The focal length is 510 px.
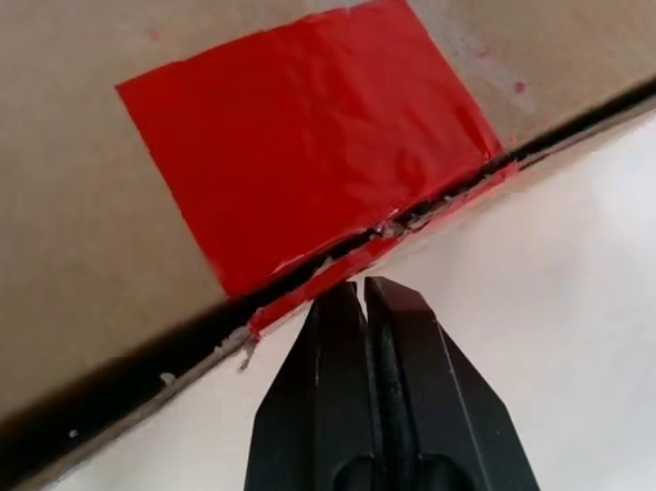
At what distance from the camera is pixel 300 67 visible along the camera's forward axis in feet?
0.245

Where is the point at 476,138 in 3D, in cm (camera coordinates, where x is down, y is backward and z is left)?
(-1.6, -7.6, -2.2)

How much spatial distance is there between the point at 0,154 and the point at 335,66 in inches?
1.83

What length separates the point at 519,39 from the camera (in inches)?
3.25

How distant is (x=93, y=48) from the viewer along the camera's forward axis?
0.232 feet

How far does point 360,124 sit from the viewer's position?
0.074 meters

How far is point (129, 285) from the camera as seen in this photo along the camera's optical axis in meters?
0.063

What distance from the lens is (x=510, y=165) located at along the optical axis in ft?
0.256

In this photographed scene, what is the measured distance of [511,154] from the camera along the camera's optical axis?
0.254ft

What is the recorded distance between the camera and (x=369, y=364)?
69 millimetres

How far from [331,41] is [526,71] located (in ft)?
0.104

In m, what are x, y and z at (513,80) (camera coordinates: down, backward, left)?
(-0.026, -0.080, -0.030)

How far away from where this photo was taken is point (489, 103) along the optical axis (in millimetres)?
78

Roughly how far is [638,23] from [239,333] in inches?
3.30

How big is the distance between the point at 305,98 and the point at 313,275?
0.025 metres

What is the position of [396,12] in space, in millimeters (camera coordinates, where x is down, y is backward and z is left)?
(-37, -80, -11)

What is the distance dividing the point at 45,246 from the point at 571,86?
0.081 m

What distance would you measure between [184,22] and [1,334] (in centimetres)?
4.8
